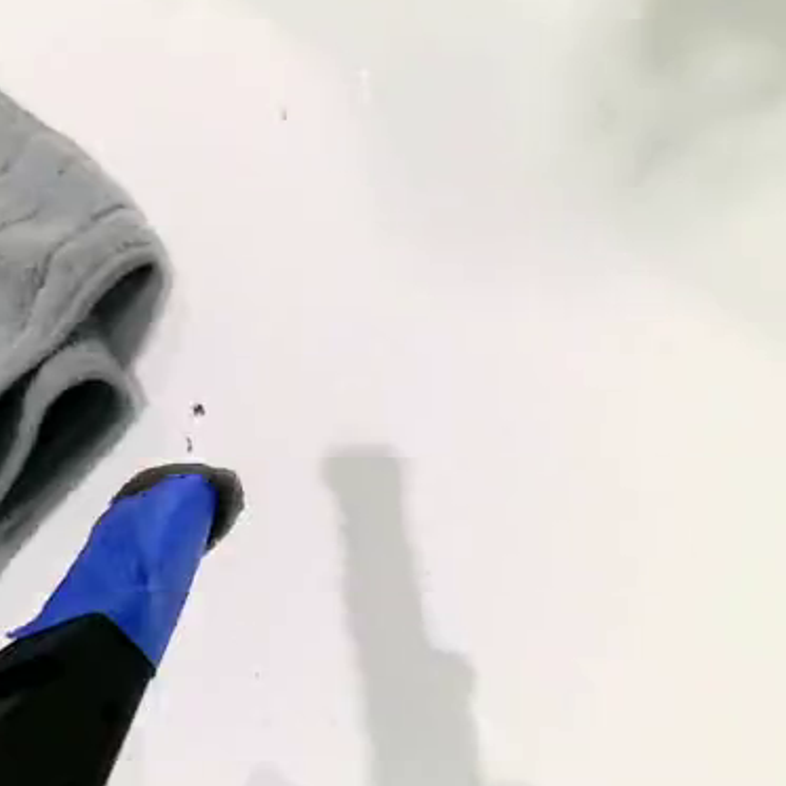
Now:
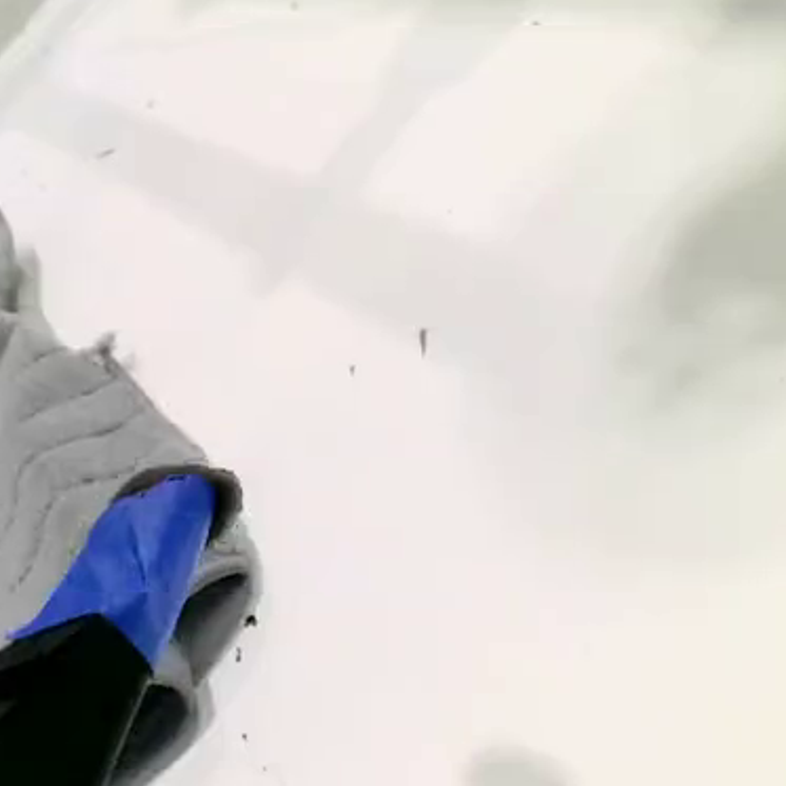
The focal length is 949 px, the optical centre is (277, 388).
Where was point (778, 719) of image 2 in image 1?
[739, 528]
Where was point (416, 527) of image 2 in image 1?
[378, 317]
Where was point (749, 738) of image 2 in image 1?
[709, 545]
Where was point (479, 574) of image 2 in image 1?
[445, 370]
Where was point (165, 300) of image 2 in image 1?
[77, 26]
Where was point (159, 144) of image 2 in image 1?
out of view
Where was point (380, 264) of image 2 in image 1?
out of view
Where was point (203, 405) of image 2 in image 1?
[135, 164]
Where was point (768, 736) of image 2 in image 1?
[728, 543]
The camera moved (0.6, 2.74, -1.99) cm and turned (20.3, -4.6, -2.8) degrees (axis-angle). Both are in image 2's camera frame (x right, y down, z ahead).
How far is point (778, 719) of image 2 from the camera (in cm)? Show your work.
Match in image 1: (739, 528)
Lens distortion: small
Corrected for the turn = (739, 528) rotated by (-20.3, 4.6, 2.8) degrees = (892, 955)
Disparity in y = 955 - 719 = 236 px
Pixels from centre = 955 - 388 = 567 px
Depth = (focal length * move down - pixels from centre * move ahead) / disparity = (949 * 2.74 - 567 * (-1.99)) / 236 = (2600.26 - (-1128.33)) / 236 = 3728.59 / 236 = 15.8 cm
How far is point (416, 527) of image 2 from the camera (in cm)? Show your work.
Match in image 1: (378, 317)
Lens distortion: small
Corrected for the turn = (378, 317) rotated by (-20.3, 4.6, 2.8) degrees = (457, 669)
Disparity in y = 669 - 527 = 142 px
Pixels from centre = 669 - 388 = 281 px
Depth = (focal length * move down - pixels from centre * move ahead) / disparity = (949 * 2.74 - 281 * (-1.99)) / 142 = (2600.26 - (-559.19)) / 142 = 3159.45 / 142 = 22.2 cm
